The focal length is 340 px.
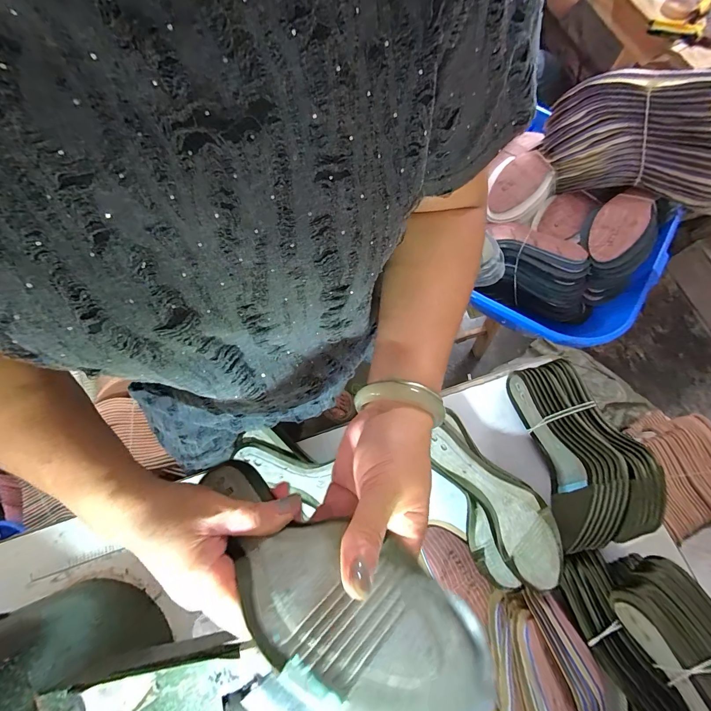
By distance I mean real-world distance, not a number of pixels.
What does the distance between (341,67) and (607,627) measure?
0.609 meters

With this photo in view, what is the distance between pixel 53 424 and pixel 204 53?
0.264 metres

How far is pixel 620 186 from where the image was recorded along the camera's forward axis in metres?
0.632

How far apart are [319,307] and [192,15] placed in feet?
0.475

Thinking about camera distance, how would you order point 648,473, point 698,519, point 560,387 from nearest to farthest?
point 648,473
point 560,387
point 698,519

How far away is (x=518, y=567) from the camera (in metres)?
0.403

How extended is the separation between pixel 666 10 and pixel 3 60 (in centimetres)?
168.6

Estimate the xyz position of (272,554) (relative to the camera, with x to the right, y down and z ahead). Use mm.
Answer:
(-51, 123, 211)

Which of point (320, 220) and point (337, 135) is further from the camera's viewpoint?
point (320, 220)

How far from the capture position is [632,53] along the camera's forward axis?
1.056 m

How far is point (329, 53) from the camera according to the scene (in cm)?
13.4

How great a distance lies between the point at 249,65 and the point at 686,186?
0.765 m

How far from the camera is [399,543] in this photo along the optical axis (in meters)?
0.203

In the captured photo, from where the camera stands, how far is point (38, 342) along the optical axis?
0.165 m

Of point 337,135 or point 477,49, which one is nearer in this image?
point 337,135

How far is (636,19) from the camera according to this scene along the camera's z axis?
1.051m

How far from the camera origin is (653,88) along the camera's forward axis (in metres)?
0.544

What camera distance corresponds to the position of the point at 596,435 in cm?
47.5

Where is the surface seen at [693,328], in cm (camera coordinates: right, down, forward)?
(144.0, -11.3, 145.8)

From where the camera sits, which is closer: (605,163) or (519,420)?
(519,420)

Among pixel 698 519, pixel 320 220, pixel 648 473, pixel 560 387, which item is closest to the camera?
pixel 320 220

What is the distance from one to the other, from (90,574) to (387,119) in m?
0.643

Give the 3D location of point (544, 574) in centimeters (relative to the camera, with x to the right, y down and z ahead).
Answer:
(22.6, 26.2, 40.9)
